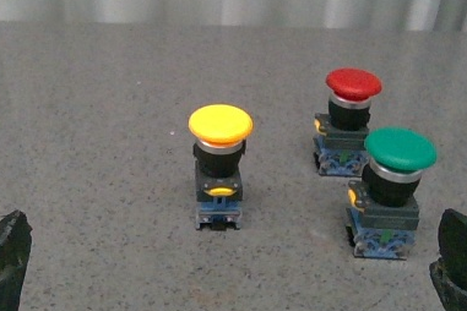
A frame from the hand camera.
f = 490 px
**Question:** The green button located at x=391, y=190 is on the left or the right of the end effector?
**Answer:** right

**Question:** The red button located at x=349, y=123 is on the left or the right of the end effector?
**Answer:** right

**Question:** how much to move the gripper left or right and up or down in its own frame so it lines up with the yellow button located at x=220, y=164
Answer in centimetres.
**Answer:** right: 1.4, then down: 10.2

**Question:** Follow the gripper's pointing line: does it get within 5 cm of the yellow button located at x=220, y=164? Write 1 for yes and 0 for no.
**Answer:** 0

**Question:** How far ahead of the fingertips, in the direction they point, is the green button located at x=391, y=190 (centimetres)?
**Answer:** 13.5

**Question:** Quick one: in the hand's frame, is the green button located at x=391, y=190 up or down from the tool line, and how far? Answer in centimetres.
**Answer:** down: 10.0

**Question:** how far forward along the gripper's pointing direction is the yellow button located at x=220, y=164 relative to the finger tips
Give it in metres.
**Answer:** 0.161

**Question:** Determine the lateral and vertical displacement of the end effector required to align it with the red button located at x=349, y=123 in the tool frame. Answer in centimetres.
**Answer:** right: 11.2, then down: 11.0

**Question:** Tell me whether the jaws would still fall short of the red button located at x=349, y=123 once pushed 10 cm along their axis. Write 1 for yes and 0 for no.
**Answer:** 1

